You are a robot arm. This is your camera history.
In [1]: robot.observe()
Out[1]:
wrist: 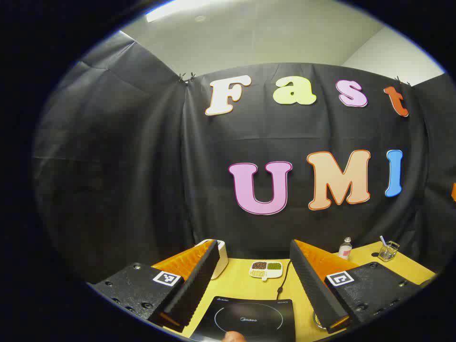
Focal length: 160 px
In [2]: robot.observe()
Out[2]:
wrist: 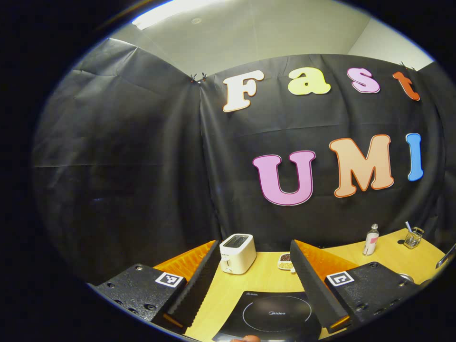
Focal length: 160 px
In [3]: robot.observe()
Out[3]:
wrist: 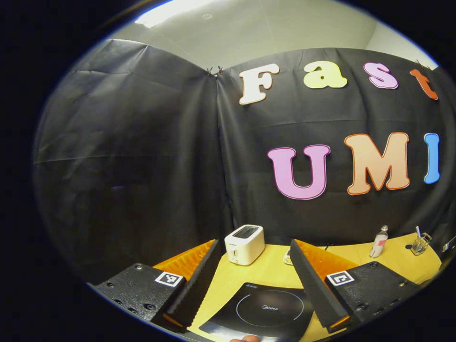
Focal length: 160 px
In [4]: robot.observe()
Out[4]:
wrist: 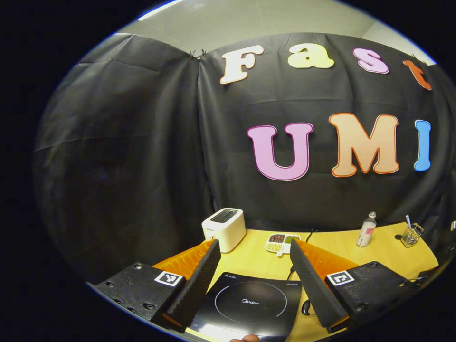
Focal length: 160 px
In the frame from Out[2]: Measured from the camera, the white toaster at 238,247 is 55 cm away.
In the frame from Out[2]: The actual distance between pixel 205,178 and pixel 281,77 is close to 77 cm.
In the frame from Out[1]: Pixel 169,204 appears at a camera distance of 72 cm.
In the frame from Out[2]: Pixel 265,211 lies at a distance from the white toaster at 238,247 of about 26 cm.
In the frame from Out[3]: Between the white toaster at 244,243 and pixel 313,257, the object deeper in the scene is the white toaster at 244,243.
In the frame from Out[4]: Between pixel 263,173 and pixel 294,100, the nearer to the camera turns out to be pixel 294,100.
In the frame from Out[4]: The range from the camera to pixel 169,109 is 65 cm.
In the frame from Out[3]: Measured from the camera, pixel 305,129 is 60 cm away.
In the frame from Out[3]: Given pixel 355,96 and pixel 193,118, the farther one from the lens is pixel 193,118.
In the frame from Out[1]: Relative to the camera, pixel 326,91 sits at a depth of 57 cm.
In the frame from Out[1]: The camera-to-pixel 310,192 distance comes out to 60 cm.
